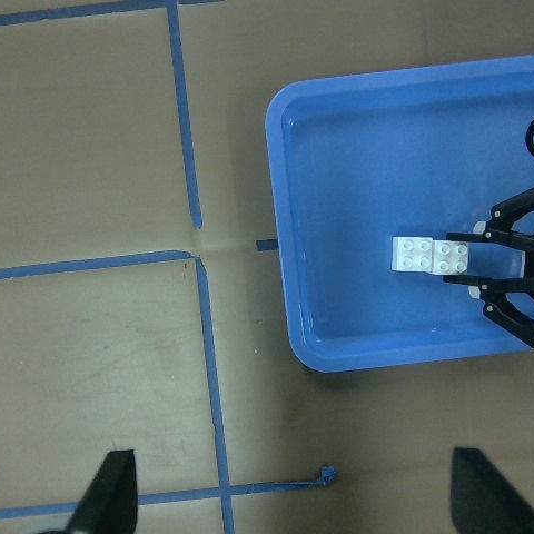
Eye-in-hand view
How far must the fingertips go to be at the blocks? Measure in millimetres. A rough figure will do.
355 millimetres

